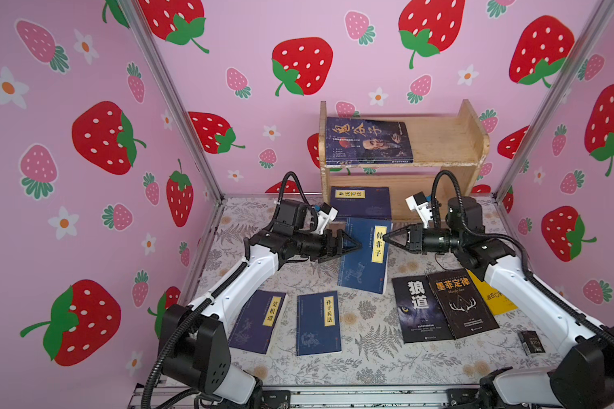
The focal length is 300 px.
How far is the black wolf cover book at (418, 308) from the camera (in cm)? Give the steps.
Edges: (398, 313), (439, 304)
True span ≈ 13.4 cm
Apparent span = √((439 − 398)² + (313 − 304)²) = 42 px
Distance from the camera = focal length × true span / apparent span = 300 × 13.4 / 42 = 95.7 cm
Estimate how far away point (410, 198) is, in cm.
72.3
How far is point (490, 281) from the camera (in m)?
0.566
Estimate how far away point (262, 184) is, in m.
1.249
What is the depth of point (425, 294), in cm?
93.8
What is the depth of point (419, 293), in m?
0.940
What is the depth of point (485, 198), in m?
1.244
